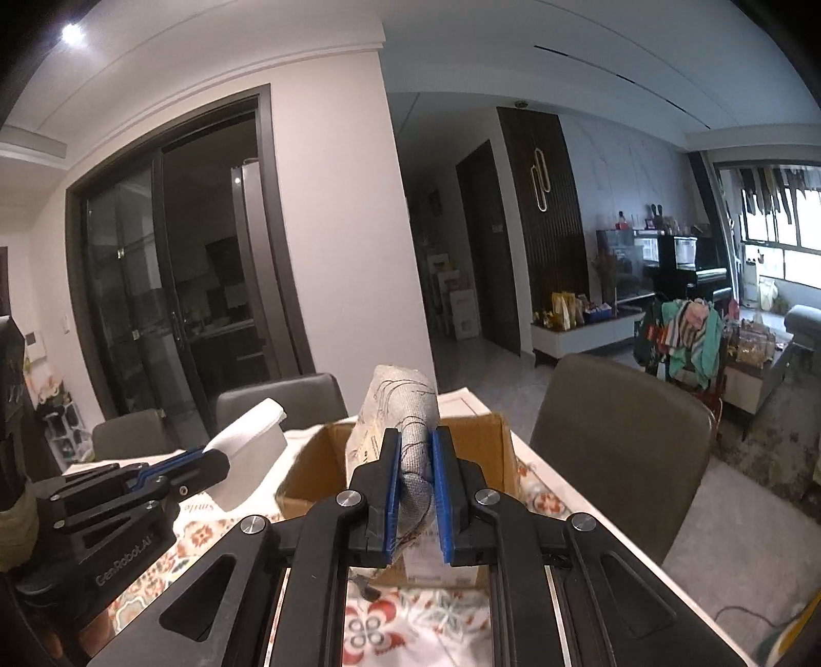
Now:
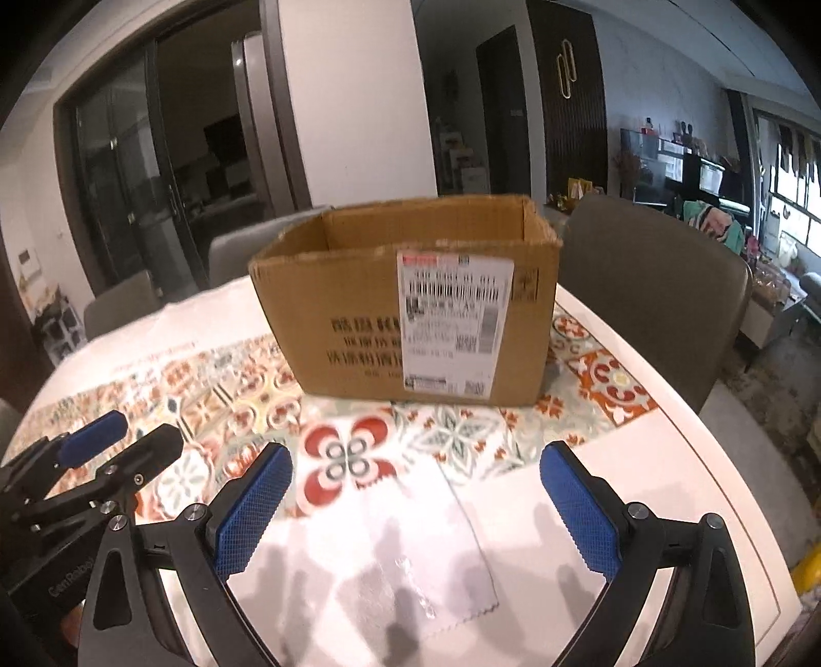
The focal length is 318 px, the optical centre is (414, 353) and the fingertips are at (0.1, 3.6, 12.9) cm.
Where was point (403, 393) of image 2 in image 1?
[407, 583]
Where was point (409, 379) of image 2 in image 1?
[411, 577]
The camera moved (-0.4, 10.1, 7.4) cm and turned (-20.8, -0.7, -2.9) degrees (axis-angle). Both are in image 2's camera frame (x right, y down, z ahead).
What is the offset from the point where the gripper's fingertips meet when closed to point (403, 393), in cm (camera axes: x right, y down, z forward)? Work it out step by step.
Match in image 1: (407, 583)
Lens distortion: too large to triangulate
Depth: about 27.8 cm
Right of the camera = (x - centre x) * depth / focal length = (403 - 414) * 27.8 / 318 = -1.0 cm
Down from the camera = (y - centre y) * depth / focal length = (393 - 353) * 27.8 / 318 = 3.5 cm
Offset = (right, down, depth) - fingertips = (-1.0, 3.5, 27.8) - (0.1, 3.6, 12.9) = (-1.1, -0.1, 14.9) cm
Between the fingers? no
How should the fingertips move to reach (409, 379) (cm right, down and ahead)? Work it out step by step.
Match in image 1: (411, 577)
Lens distortion: too large to triangulate
Depth: about 26.5 cm
Right of the camera = (x - centre x) * depth / focal length = (409 - 414) * 26.5 / 318 = -0.4 cm
Down from the camera = (y - centre y) * depth / focal length = (379 - 353) * 26.5 / 318 = 2.2 cm
Offset = (right, down, depth) - fingertips = (-0.4, 2.2, 26.5) - (0.1, 3.6, 12.9) = (-0.5, -1.4, 13.6) cm
Between the fingers? no
